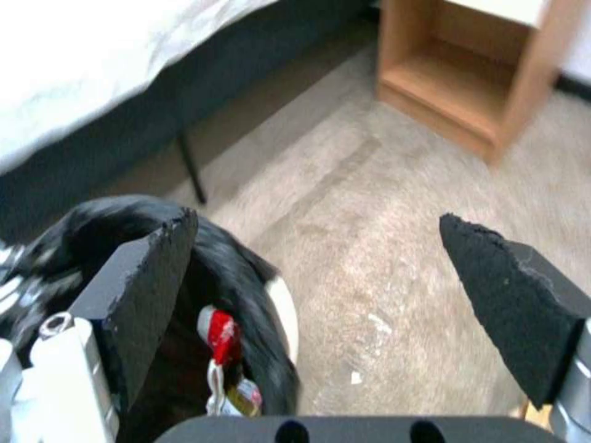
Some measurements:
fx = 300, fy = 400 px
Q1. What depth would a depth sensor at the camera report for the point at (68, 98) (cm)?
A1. about 47.9 cm

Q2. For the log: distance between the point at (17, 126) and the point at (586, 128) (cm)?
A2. about 128.8 cm

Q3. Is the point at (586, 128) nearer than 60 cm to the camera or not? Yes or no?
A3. no

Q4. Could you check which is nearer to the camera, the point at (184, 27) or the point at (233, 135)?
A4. the point at (184, 27)

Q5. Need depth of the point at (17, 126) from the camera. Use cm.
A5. about 45.3 cm

